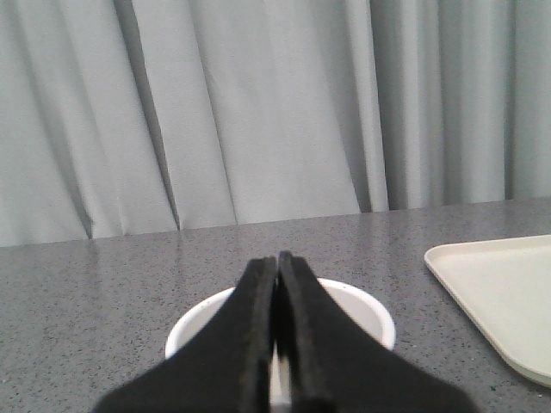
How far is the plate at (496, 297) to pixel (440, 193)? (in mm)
335 mm
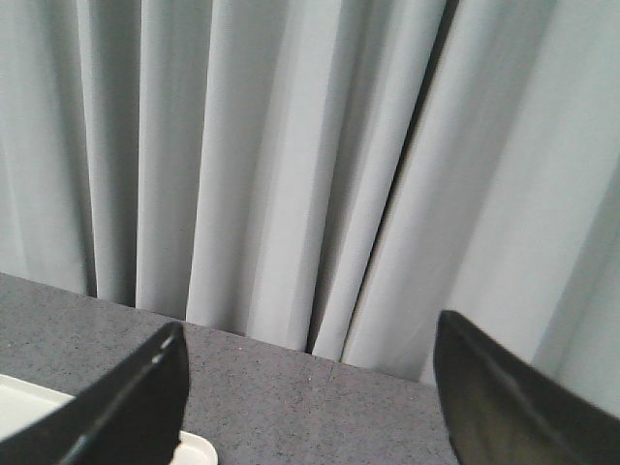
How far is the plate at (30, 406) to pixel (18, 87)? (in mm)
394 mm
